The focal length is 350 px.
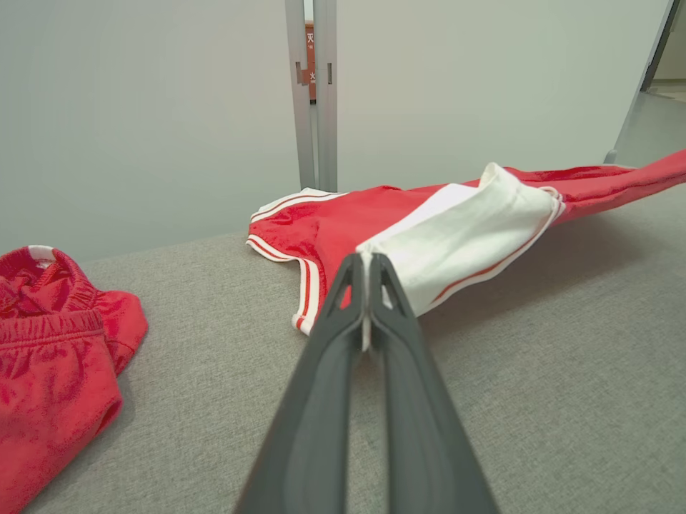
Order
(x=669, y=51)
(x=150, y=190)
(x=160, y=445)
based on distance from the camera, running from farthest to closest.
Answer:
(x=669, y=51) > (x=150, y=190) > (x=160, y=445)

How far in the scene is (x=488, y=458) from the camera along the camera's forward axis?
0.615 ft

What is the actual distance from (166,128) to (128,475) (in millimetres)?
534

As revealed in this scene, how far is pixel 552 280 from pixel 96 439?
0.351 metres

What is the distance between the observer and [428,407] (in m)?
0.062

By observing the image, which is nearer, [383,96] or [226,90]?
[226,90]

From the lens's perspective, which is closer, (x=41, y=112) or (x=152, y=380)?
(x=152, y=380)

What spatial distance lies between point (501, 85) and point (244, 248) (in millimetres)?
719

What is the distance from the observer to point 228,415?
0.689 ft

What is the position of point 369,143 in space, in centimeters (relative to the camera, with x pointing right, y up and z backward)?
(5.5, 23.6, -71.4)

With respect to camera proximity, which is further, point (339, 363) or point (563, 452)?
point (563, 452)

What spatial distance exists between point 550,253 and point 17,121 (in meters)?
0.716

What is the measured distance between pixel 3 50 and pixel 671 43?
5.126 meters

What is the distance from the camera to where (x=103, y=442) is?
198 millimetres

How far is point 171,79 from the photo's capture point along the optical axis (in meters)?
0.534

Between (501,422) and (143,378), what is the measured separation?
8.91 inches

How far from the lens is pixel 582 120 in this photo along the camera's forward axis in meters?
0.926

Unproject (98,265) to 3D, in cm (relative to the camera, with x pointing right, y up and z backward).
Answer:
(-24.6, -0.9, -35.6)

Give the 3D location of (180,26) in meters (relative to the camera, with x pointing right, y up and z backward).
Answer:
(-0.240, 0.341, -0.501)

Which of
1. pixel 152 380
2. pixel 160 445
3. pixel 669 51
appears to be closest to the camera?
pixel 160 445

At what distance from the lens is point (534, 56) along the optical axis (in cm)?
75.4

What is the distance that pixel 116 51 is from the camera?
489mm

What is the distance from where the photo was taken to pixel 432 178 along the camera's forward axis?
83.1cm
